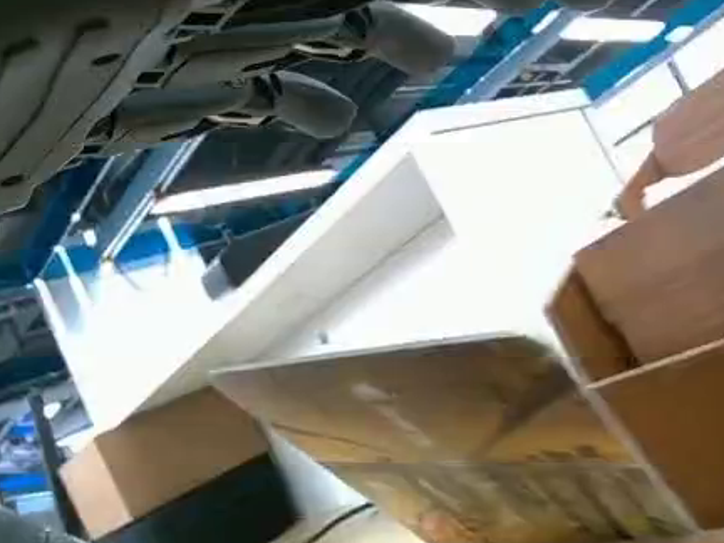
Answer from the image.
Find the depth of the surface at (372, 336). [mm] Somewhere near 773 millimeters.
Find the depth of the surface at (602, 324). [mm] Somewhere near 200 millimeters.
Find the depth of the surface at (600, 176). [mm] Somewhere near 525 millimeters.
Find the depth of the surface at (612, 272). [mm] Somewhere near 194 millimeters.
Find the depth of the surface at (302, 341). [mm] Somewhere near 862 millimeters.
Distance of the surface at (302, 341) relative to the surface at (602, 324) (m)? 0.680 meters
